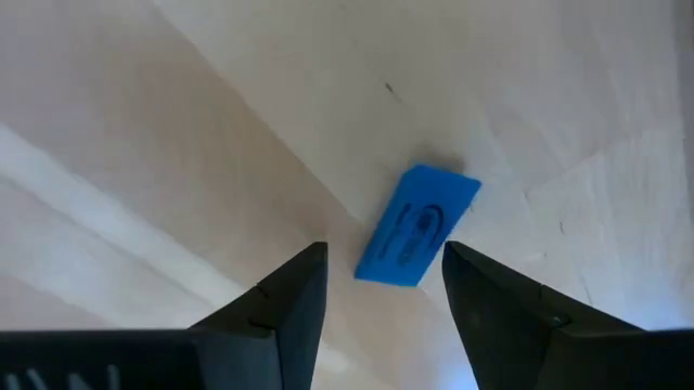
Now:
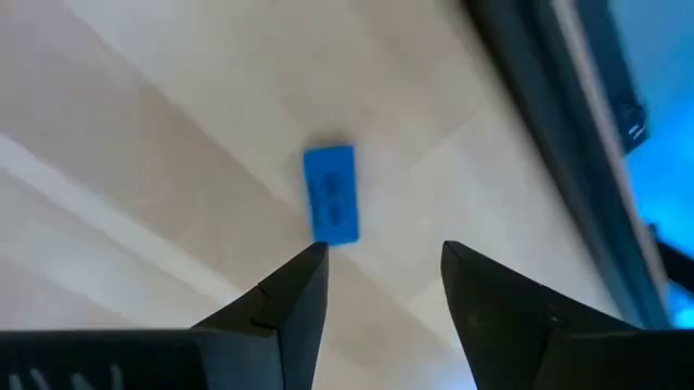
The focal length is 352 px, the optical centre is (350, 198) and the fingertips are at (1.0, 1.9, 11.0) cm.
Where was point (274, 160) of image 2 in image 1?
[361, 176]
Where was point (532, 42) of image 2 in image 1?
out of view
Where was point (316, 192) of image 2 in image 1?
[402, 221]
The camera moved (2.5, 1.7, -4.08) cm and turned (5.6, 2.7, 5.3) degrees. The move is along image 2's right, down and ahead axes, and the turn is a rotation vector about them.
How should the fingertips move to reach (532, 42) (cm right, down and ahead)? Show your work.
Match in image 1: out of view, so can't triangulate
Depth by eye ≈ 12.1 cm
Right of the camera = (x - centre x) × depth / focal length = (532 - 350) × 12.1 / 352 = 6.3 cm
Down from the camera = (y - centre y) × depth / focal length = (42 - 198) × 12.1 / 352 = -5.4 cm
From the fingertips = (right, down, depth) - fingertips = (6.3, -5.4, 12.1) - (1.0, 1.9, 11.0) = (5.3, -7.3, 1.1) cm
Between the fingers? no
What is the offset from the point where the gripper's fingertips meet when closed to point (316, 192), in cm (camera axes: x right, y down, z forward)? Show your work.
Match in image 1: (402, 221)
Lens distortion: small
With the camera's turn undone = (402, 221) rotated by (-5.6, -2.7, -5.3) degrees = (389, 251)
Disparity in x = 389 - 316 = 73 px
Pixels from centre = 389 - 350 = 39 px
Depth = (focal length × move right - pixels from centre × move ahead) / disparity = (352 × 2.5 - 39 × (-4.08)) / 73 = (880 - (-159.12)) / 73 = 1039.12 / 73 = 14.2 cm
Right of the camera = (x - centre x) × depth / focal length = (316 - 350) × 14.2 / 352 = -1.4 cm
Down from the camera = (y - centre y) × depth / focal length = (192 - 198) × 14.2 / 352 = -0.2 cm
From the fingertips = (right, down, depth) - fingertips = (-1.4, -0.2, 14.2) - (1.0, 1.9, 11.0) = (-2.4, -2.1, 3.2) cm
Between the fingers? no
